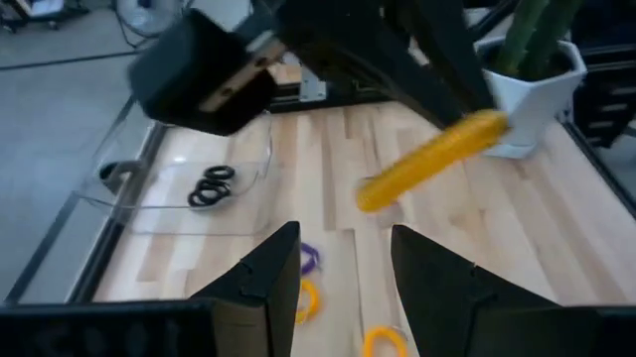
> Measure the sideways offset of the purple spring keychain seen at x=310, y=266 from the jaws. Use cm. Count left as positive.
2.5
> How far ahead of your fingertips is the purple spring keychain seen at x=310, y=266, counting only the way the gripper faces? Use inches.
10.6
